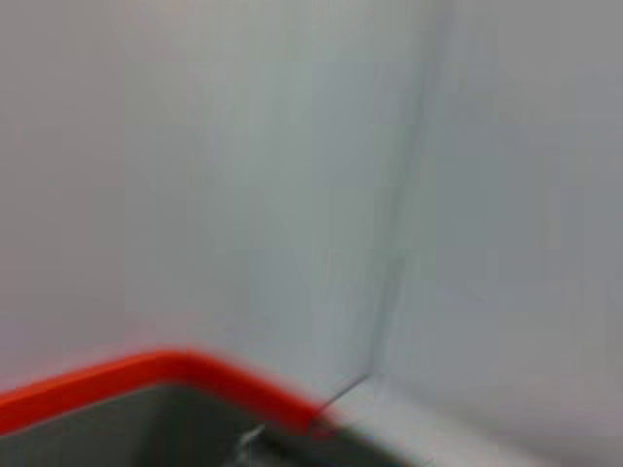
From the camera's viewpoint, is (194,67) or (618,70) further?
(618,70)

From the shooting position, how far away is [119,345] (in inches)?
16.43

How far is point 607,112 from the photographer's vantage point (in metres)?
0.720

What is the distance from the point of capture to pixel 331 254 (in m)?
0.680

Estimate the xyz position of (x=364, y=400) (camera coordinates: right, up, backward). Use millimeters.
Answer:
(87, -241, -876)

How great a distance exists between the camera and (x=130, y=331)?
1.390ft

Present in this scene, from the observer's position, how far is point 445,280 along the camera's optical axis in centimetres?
82.4

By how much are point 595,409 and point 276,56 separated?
604 mm

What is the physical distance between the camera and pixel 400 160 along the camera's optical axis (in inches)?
30.54

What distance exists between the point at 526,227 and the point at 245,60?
47.9cm

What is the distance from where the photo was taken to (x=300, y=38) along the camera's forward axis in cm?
49.8

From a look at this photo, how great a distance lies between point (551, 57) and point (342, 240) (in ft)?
1.145

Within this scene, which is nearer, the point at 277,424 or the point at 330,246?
the point at 277,424

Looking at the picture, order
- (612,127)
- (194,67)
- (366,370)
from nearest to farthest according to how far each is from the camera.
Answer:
(194,67), (612,127), (366,370)

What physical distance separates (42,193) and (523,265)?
624mm

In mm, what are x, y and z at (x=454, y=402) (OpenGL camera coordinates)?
(209, -233, -839)

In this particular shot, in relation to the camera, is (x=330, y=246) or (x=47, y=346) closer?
(x=47, y=346)

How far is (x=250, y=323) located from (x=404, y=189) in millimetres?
354

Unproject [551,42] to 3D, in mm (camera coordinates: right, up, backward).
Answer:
(303, 241, -739)

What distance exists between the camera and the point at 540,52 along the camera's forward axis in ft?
2.445

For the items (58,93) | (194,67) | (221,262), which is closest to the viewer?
(58,93)

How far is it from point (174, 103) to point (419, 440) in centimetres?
59.4

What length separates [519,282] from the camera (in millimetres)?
782
